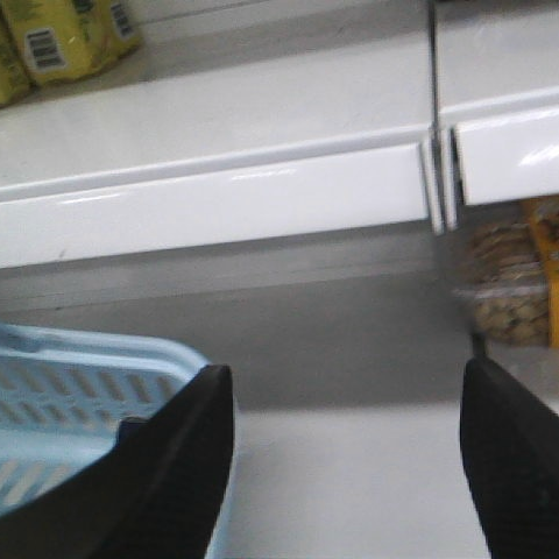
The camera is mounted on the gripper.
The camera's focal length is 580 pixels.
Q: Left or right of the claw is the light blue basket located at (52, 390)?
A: Easy: left.
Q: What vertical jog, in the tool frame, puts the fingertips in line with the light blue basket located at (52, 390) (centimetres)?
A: It's 13.8 cm down in the gripper's frame.
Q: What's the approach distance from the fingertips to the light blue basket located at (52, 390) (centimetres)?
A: It's 21.2 cm.
